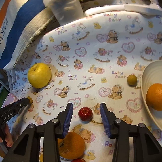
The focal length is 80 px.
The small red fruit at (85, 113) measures 2.7 cm across.
